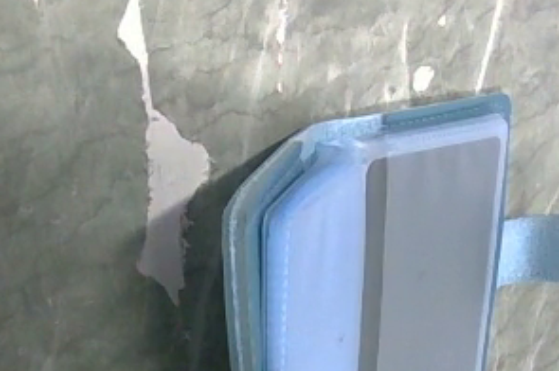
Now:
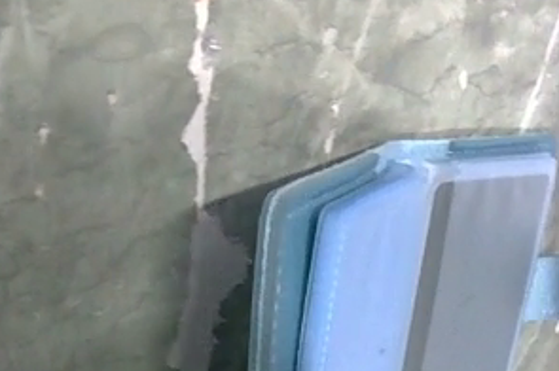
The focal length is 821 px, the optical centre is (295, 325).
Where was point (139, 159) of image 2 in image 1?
[75, 59]
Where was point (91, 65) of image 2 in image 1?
out of view
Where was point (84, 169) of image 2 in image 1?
[16, 71]
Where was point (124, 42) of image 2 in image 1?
out of view
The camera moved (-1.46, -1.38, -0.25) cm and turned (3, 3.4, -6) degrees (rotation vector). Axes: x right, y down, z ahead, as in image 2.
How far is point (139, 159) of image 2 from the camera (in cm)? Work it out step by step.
Same point in image 1: (75, 59)
Lens distortion: small
Without the rotation = (75, 59) rotated by (-3, -3.4, 6) degrees = (53, 78)
Disparity in x = 53 − 139 = -86 px
Pixels from centre = 53 − 295 = -242 px
Depth = (focal length × move right − pixels from centre × move ahead) ÷ disparity = (821 × (-1.46) − (-242) × (-0.25)) ÷ (-86) = (-1198.66 − 60.5) ÷ (-86) = -1259.16 ÷ (-86) = 14.6 cm
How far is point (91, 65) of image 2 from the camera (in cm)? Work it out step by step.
Same point in image 1: out of view, so can't triangulate
Depth ≈ 13.0 cm
